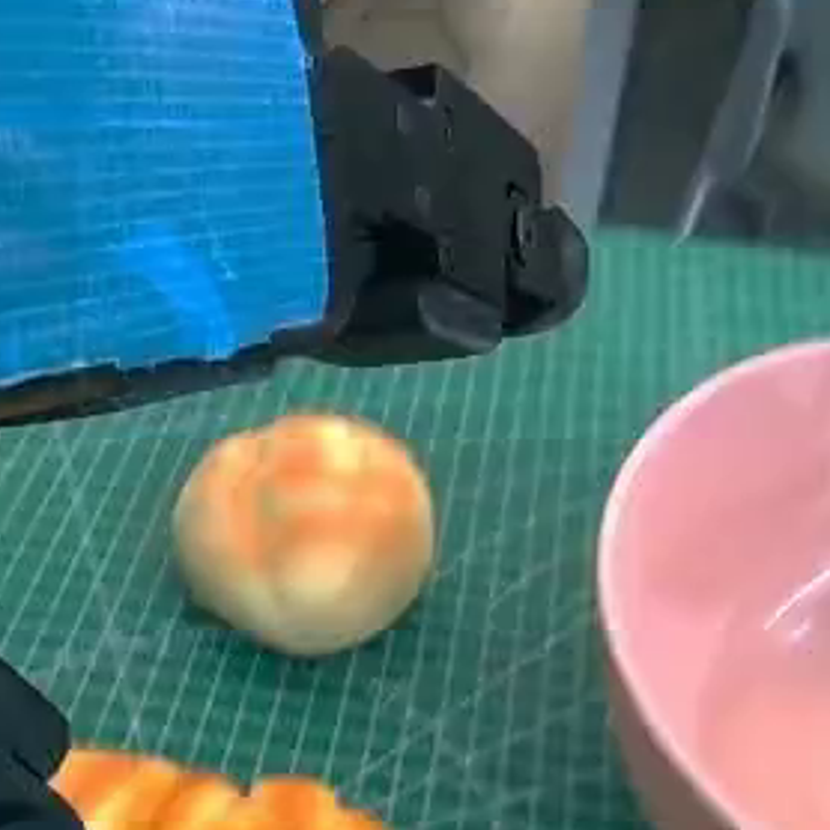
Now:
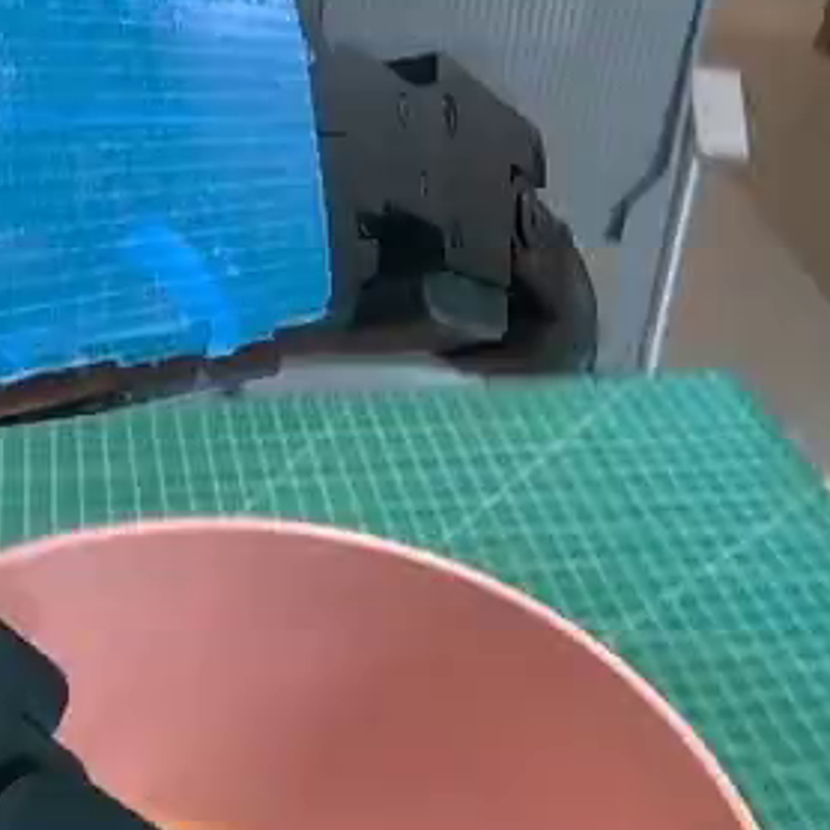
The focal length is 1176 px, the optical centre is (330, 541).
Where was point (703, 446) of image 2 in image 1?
out of view
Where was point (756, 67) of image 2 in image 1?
out of view
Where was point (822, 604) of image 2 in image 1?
out of view
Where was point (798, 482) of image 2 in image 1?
out of view
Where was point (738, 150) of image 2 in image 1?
out of view
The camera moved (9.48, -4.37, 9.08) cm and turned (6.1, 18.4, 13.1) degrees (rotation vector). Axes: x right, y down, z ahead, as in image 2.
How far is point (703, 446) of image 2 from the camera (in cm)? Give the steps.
Match in image 1: out of view, so can't triangulate
Estimated depth ≈ 47.7 cm
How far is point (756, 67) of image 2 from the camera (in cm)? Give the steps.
Match in image 1: out of view, so can't triangulate
Estimated depth ≈ 303.8 cm
